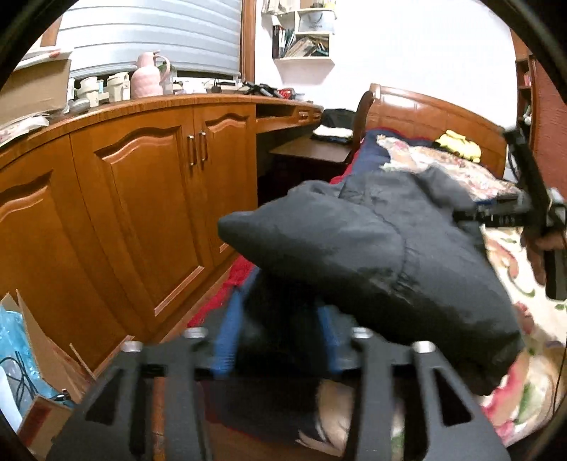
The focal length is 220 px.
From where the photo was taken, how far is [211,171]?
69.3 cm

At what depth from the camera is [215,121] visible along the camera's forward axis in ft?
2.062

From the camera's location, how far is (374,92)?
1399 mm

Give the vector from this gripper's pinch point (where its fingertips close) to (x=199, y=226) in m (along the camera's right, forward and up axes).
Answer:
(-0.277, 0.594, 0.080)

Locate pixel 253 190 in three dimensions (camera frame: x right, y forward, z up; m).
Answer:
(-0.117, 0.987, 0.221)

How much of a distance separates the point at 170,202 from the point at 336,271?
60.7 cm

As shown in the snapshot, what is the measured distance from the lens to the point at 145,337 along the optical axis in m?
0.592

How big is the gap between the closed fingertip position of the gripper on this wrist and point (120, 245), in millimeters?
528

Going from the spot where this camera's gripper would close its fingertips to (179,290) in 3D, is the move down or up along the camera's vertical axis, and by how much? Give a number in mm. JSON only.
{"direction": "down", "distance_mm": 146}

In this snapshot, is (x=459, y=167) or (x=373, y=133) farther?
(x=373, y=133)

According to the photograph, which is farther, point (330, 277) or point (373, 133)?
point (373, 133)

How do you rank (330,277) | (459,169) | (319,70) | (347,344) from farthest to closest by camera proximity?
(319,70), (459,169), (330,277), (347,344)

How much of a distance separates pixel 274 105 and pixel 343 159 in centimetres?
49.4

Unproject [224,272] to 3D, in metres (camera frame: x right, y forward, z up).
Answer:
(-0.241, 0.931, -0.146)

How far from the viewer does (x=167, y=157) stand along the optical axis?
20.40 inches

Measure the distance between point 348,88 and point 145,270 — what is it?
6.474 ft

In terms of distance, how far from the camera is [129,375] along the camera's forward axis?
48mm

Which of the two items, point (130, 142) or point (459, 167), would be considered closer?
point (130, 142)

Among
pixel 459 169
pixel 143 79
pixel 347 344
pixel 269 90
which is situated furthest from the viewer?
pixel 269 90

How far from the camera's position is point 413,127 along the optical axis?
1352 mm

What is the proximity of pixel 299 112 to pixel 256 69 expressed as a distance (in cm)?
58.1

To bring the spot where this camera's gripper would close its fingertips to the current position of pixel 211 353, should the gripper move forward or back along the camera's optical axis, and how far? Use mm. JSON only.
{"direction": "back", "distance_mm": 64}

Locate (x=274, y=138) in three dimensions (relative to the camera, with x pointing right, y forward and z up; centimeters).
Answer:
(-2.6, 120.2, 59.5)

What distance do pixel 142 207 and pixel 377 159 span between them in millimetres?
864

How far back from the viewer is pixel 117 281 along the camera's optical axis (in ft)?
1.542

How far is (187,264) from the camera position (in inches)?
28.62

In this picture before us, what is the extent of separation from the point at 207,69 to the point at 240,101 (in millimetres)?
652
